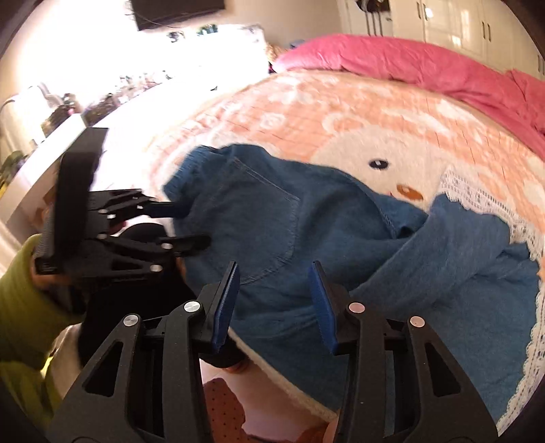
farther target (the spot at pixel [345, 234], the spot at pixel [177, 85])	spot at pixel [177, 85]
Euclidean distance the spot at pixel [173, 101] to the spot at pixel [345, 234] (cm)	138.5
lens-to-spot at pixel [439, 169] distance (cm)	23.1
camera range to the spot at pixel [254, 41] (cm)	123.0
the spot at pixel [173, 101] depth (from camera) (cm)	109.7
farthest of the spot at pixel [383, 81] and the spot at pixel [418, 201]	spot at pixel [383, 81]
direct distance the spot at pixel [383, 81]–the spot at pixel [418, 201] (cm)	66.8
